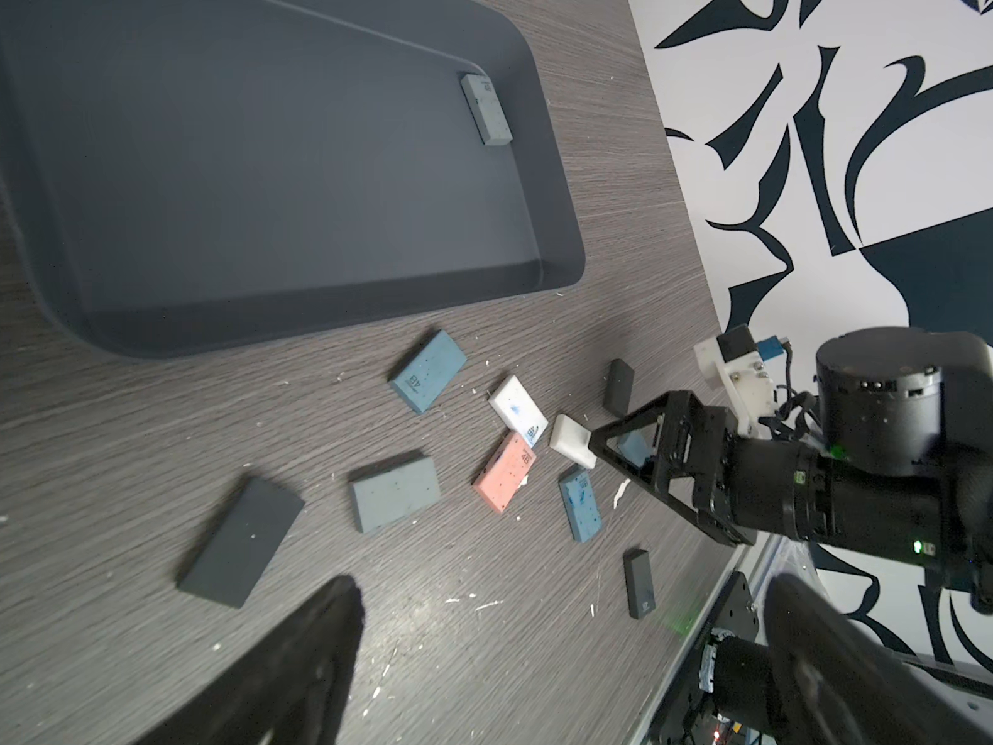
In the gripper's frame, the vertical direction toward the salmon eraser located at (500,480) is down.
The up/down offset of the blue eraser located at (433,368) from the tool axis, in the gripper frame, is 3.0 cm down.
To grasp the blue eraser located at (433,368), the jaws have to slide left.
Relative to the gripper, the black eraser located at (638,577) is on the right.
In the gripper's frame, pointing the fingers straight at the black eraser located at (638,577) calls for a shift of 7.2 cm right and 22.9 cm down.
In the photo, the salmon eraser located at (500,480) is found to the left of the gripper.
